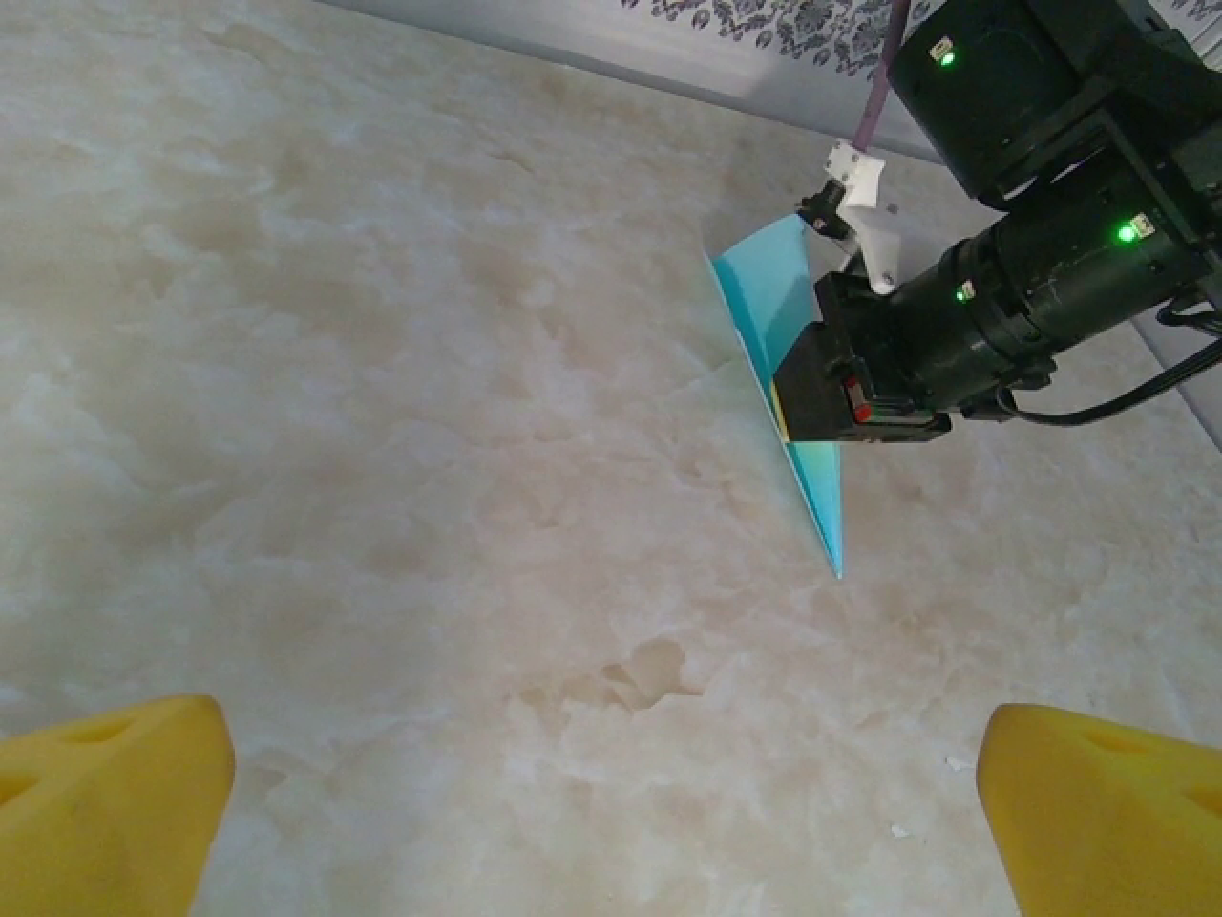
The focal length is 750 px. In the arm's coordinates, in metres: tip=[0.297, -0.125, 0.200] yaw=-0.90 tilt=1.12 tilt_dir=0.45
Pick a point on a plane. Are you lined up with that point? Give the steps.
Plane: pixel (818, 488)
Where the gripper would land if lowered vertically: (357, 889)
Offset right in the image ≈ 0.190 m
Offset up in the image ≈ 0.185 m
Image right, in the arm's axes = (cos(yaw), sin(yaw)) = (cos(-0.90), sin(-0.90)) = (0.622, -0.783)
Image up, in the arm's axes = (-sin(yaw), cos(yaw)) = (0.783, 0.622)
Move = offset right × image right + offset up × image up = 0.190 × (0.622, -0.783) + 0.185 × (0.783, 0.622) = (0.263, -0.034) m
Target = tip + move = (0.297, -0.125) + (0.263, -0.034) = (0.560, -0.159) m
Length of the move = √(0.263² + (-0.034)²) = 0.265 m
Lined up (within 0.02 m)? 0.265 ≥ 0.02, so no
